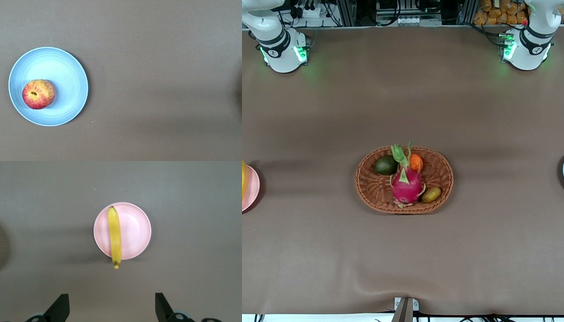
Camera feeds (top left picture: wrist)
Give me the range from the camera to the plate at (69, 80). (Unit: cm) It's 60.7 centimeters away.
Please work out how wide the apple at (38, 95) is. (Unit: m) My estimate is 0.074 meters.
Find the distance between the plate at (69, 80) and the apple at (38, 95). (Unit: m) 0.091 meters or so.
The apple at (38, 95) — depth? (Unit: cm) 54.9 centimeters from the camera.
